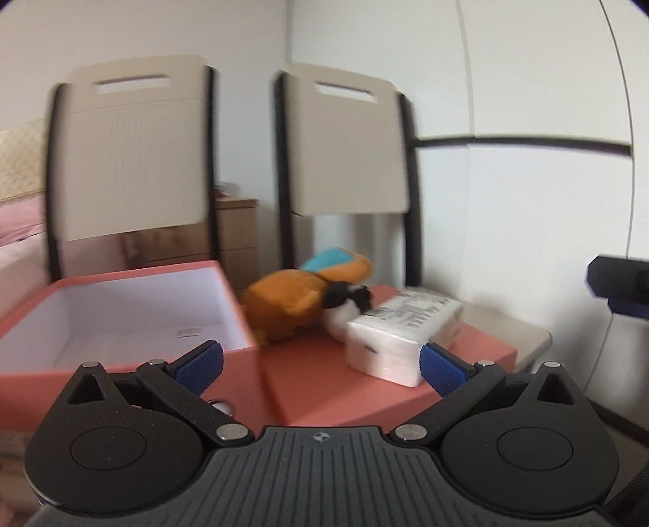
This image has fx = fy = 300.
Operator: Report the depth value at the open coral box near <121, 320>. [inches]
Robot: 16.7
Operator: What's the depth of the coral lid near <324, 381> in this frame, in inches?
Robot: 11.7
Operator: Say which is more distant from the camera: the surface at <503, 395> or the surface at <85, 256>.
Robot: surface at <85, 256>
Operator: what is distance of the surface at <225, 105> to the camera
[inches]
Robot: 47.1
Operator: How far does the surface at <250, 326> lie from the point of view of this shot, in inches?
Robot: 13.5
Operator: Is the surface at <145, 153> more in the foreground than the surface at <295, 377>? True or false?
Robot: False
